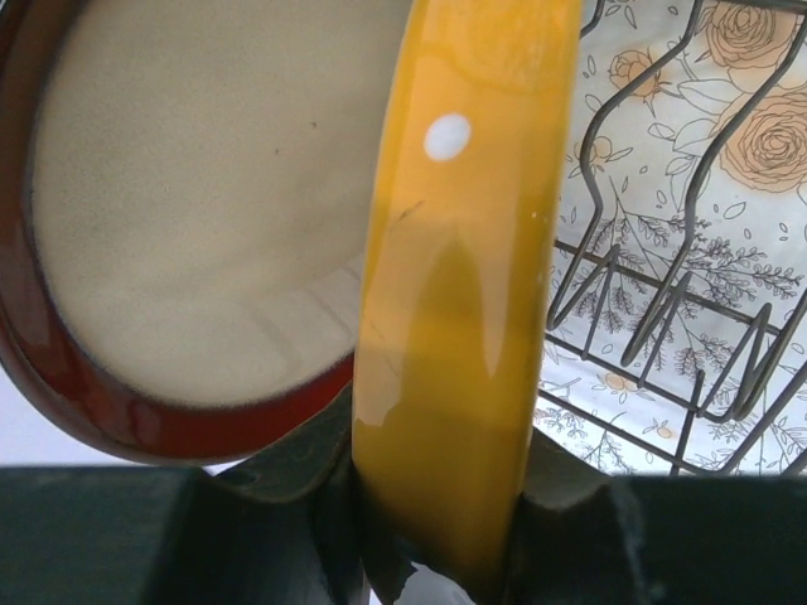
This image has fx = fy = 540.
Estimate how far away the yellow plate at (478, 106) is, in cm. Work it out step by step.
True size ≈ 2.6 cm
Edges: (364, 279), (544, 301)
Size in the image = √((544 − 364)² + (301 − 279)²) = 181 px
Distance from the camera = focal length × true size ÷ size in the image = 540 × 2.6 ÷ 181 = 7.8 cm
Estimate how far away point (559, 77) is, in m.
0.070
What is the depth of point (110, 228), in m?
0.133
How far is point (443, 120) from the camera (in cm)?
7.3
